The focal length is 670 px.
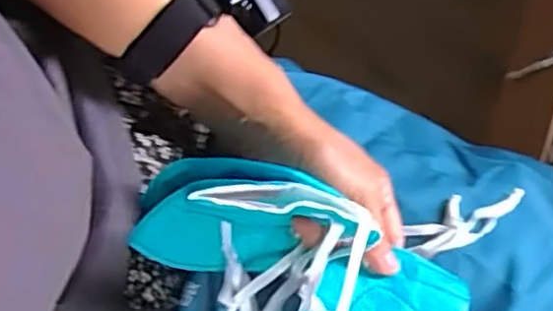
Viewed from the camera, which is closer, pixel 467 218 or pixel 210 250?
pixel 210 250

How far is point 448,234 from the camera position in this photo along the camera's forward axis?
1.515 ft

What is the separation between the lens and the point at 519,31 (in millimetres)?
962

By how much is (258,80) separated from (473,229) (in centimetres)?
19.3

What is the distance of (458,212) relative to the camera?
47.1 cm

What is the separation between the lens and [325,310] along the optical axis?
41.7cm

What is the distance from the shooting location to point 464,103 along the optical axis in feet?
3.393

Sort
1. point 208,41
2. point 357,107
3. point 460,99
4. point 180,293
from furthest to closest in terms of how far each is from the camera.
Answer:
1. point 460,99
2. point 357,107
3. point 180,293
4. point 208,41

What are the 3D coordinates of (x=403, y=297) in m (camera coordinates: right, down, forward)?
(0.083, 0.093, 0.426)

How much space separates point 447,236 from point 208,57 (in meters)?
0.204

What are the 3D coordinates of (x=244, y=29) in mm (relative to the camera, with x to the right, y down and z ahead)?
(-18, -77, 420)

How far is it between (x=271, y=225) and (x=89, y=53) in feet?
0.505

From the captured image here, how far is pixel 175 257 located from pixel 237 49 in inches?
5.19

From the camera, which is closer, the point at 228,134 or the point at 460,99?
the point at 228,134

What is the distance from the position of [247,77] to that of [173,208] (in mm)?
89

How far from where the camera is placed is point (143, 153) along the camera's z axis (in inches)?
16.59

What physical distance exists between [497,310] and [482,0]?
725 millimetres

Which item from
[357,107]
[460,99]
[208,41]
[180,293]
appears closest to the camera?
[208,41]

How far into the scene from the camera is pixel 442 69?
108.4 centimetres

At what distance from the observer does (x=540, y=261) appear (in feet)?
1.546

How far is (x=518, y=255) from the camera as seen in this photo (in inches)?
18.54

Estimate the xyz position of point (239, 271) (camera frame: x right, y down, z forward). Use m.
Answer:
(-0.024, 0.076, 0.441)
